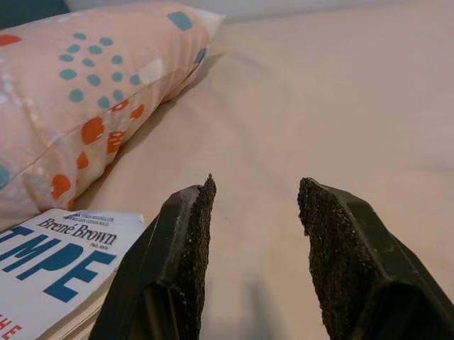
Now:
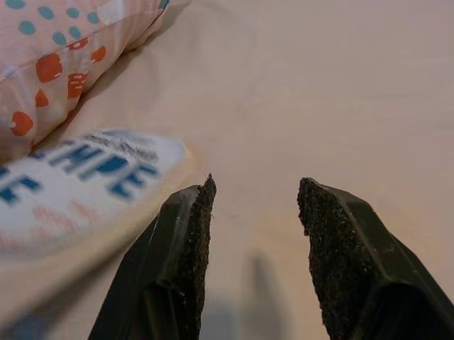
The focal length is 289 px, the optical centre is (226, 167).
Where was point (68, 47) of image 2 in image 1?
[111, 109]
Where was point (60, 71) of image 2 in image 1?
[102, 132]
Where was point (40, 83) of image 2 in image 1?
[83, 146]
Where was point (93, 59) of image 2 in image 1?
[132, 117]
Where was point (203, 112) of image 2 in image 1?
[237, 175]
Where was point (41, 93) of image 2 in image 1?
[83, 154]
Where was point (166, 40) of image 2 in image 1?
[199, 92]
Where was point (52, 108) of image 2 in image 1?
[92, 166]
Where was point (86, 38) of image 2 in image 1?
[127, 99]
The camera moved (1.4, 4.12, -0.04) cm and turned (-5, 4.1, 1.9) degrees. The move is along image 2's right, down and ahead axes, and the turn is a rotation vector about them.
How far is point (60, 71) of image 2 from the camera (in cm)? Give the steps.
Same point in image 1: (102, 132)
Lens distortion: small
With the camera's turn undone = (102, 132) rotated by (5, -4.1, -1.9) degrees = (73, 109)
Shift in y = 109 - 71 = 38 px
Pixels from centre = 109 - 167 = -58 px
Depth = (focal length · move down - pixels from centre · move ahead) / shift = (289 · 4.12 - (-58) · (-0.04)) / 38 = (1190.68 - 2.32) / 38 = 1188.36 / 38 = 31.3 cm
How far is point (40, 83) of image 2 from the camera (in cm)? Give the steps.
Same point in image 1: (83, 146)
Lens distortion: small
With the camera's turn undone = (83, 146) rotated by (5, -4.1, -1.9) degrees = (54, 124)
Shift in y = 124 - 83 = 41 px
Pixels from centre = 124 - 167 = -43 px
Depth = (focal length · move down - pixels from centre · move ahead) / shift = (289 · 4.12 - (-43) · (-0.04)) / 41 = (1190.68 - 1.72) / 41 = 1188.96 / 41 = 29.0 cm
